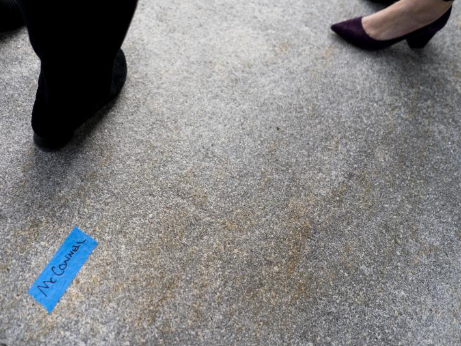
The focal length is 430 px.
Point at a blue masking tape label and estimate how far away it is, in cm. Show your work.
Position in the image: (62, 268)
Edges: (39, 303), (86, 234)
Apparent size = √((86 - 39)² + (303 - 234)²) = 83 px
Real size ≈ 13.5 cm
Distance = focal length × real size / apparent size = 430 × 13.5 / 83 = 69.9 cm
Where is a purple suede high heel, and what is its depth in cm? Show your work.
Position in the image: (372, 44)
Edges: (334, 31), (443, 26)
Apparent size = √((443 - 334)² + (31 - 26)²) = 109 px
Real size ≈ 25.6 cm
Distance = focal length × real size / apparent size = 430 × 25.6 / 109 = 101.0 cm
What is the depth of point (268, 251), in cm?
75.8
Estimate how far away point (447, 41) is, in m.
1.080
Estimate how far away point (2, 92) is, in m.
0.854
